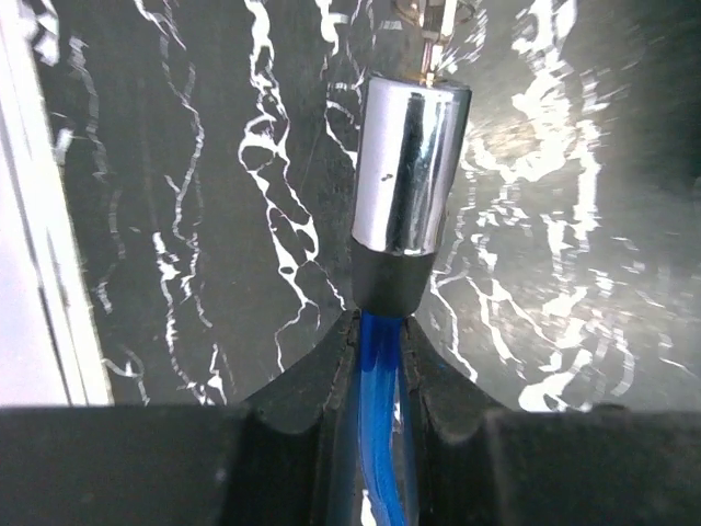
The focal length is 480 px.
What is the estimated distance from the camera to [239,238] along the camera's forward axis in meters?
0.261

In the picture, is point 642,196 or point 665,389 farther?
point 665,389

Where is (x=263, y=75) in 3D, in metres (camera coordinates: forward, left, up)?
(0.239, 0.043, 0.093)

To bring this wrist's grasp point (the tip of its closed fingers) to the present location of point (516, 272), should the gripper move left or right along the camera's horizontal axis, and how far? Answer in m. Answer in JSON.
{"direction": "right", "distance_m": 0.080}

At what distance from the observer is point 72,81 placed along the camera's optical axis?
0.250 meters

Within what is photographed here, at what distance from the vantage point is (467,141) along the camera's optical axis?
23.5 cm

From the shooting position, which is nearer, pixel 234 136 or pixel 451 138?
pixel 451 138

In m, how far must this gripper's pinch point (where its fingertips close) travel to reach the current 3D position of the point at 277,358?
0.142

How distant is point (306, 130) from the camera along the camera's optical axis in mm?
243

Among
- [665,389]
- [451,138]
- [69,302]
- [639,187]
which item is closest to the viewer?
[451,138]

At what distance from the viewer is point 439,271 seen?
0.253m

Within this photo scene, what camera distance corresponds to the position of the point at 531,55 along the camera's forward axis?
0.730 feet

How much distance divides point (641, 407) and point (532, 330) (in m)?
0.082

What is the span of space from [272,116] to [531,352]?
0.189 meters

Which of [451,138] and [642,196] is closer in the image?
[451,138]

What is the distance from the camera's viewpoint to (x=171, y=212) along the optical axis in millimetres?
261

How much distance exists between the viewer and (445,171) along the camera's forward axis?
101mm

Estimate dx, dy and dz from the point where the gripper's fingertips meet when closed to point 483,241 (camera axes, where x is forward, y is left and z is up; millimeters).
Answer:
(98, -61, 30)

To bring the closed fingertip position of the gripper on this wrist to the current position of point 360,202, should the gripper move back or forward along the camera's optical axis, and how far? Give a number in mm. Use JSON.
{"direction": "back", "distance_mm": 41}

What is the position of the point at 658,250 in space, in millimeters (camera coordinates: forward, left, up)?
(238, -163, 7)

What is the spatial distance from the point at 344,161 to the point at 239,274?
0.085 m

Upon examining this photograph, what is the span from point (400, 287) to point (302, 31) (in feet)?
0.554

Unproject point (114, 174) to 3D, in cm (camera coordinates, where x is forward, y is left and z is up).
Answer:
(26.0, 12.4, 4.7)

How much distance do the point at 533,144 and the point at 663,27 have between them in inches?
3.10

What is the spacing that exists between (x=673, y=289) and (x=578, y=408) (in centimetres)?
8.4

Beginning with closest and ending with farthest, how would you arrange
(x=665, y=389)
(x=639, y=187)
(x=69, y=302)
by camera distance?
(x=639, y=187)
(x=665, y=389)
(x=69, y=302)

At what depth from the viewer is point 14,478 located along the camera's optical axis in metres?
0.032
